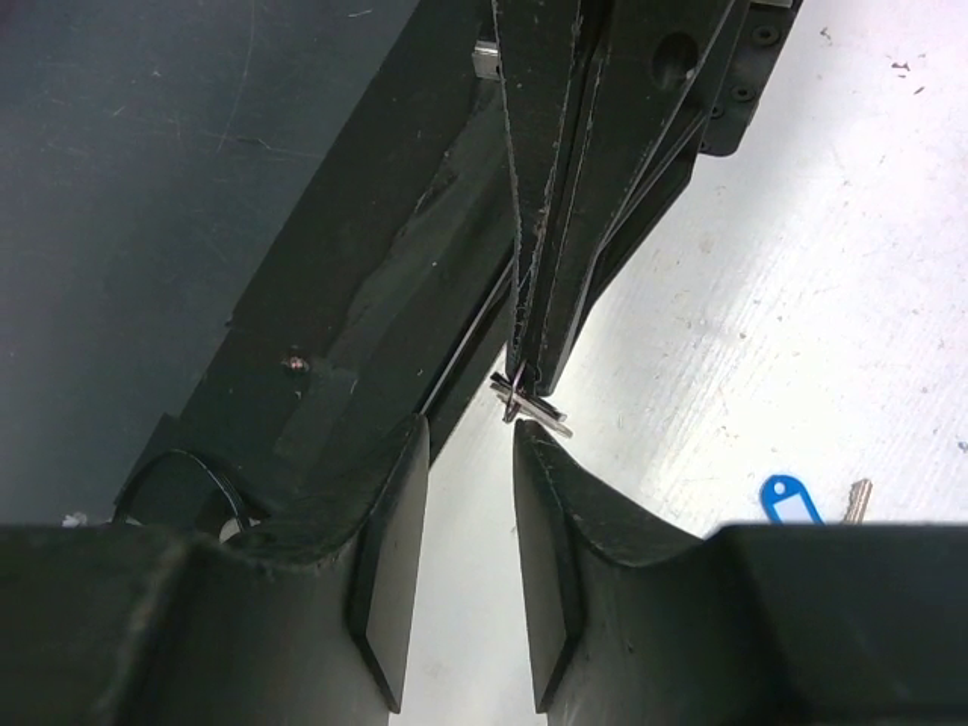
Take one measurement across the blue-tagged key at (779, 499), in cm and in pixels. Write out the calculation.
True span ≈ 2.4 cm
Endpoints: (761, 499), (811, 499)
Span in pixels = 811 − 761 = 50 px
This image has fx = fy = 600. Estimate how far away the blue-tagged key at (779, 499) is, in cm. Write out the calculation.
Distance from the camera = focal length × true span ÷ span in pixels = 600 × 2.4 ÷ 50 = 28.8 cm
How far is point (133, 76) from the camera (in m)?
0.40
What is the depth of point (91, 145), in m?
0.40
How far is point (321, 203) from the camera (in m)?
0.36
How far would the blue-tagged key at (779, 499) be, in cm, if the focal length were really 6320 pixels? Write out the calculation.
Distance from the camera = focal length × true span ÷ span in pixels = 6320 × 2.4 ÷ 50 = 303.4 cm
